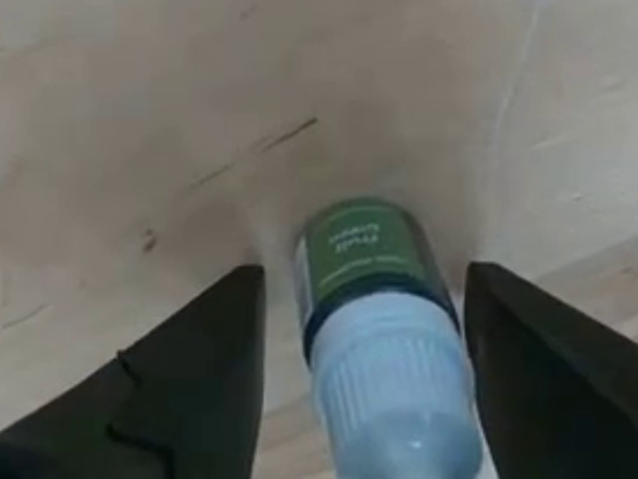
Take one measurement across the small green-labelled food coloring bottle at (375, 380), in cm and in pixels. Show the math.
Physical size ~ 1.8 cm
Opposite edges: (313, 395), (471, 359)
Size in the image = sqrt((471 - 313)**2 + (395 - 359)**2) = 162 px
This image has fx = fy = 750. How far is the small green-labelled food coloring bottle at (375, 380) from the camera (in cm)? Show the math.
Distance = focal length * physical size / size in the image = 750 * 1.8 / 162 = 8.3 cm
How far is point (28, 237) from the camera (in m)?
0.11
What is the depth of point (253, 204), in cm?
11.0
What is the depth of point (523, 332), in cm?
8.3
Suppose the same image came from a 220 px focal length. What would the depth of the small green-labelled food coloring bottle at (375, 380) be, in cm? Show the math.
Distance = focal length * physical size / size in the image = 220 * 1.8 / 162 = 2.4 cm
